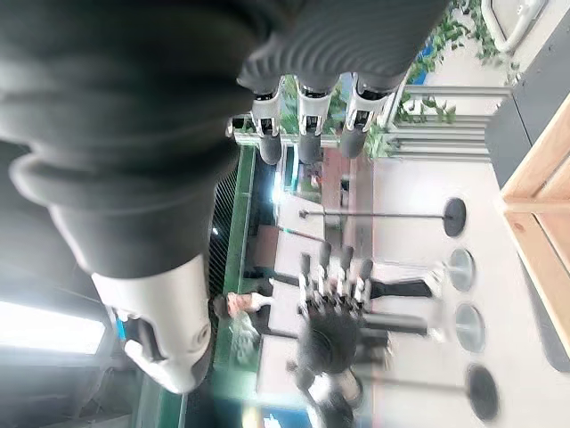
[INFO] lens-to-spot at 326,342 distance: 13.0 inches.
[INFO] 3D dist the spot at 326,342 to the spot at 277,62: 12.5 inches.
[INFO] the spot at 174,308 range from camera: 3.2 inches.
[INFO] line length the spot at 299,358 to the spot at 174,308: 11.3 inches.
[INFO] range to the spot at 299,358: 13.0 inches.
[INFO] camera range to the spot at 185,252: 2.9 inches.
